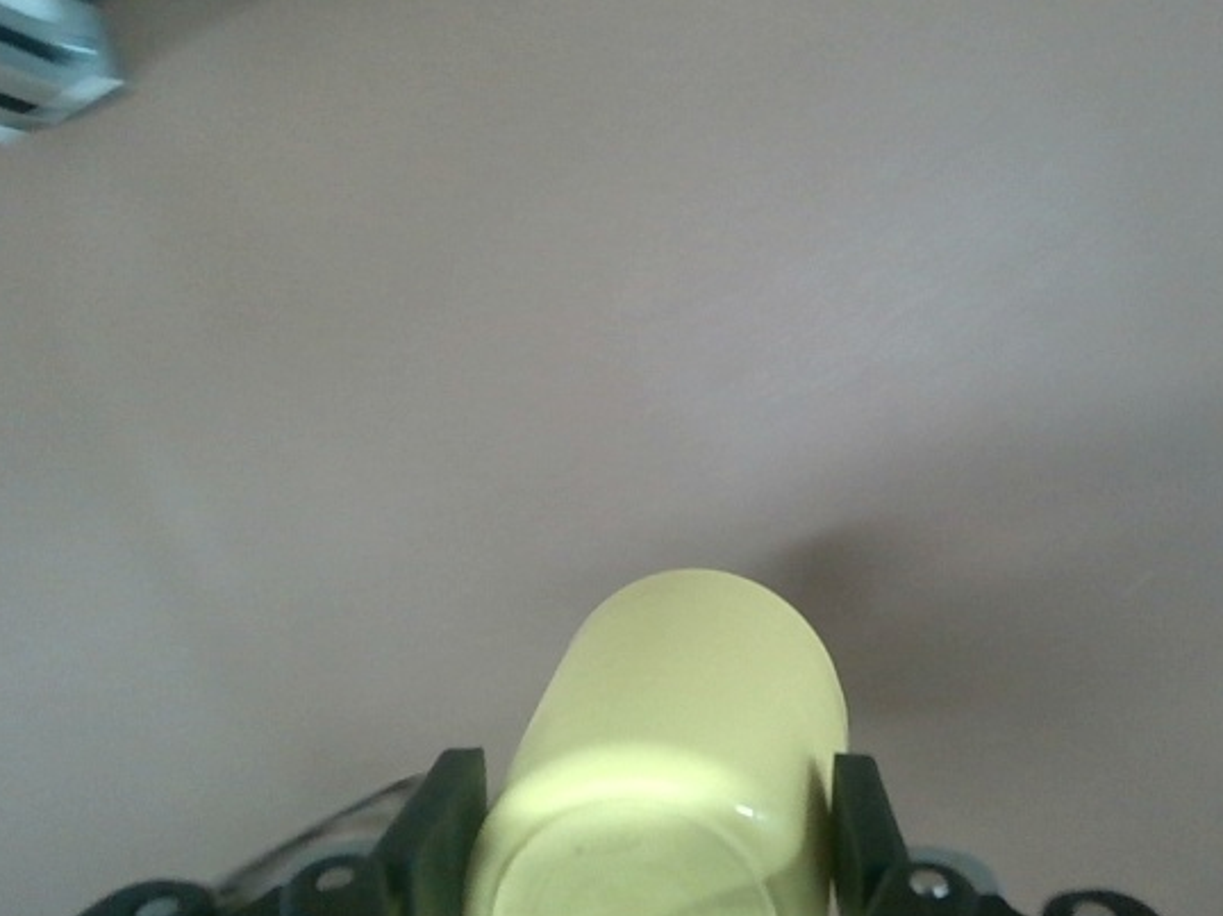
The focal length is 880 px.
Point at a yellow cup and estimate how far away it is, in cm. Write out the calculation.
Pixel: (649, 873)
Edges: (507, 783), (826, 814)
Span in pixels = sqrt((826 - 507)^2 + (814 - 783)^2) = 321 px
Real span ≈ 5.1 cm
Distance = focal length * real span / span in pixels = 880 * 5.1 / 321 = 14.0 cm
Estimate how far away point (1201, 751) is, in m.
0.35
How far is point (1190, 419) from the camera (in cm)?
34.1
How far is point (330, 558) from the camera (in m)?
0.41
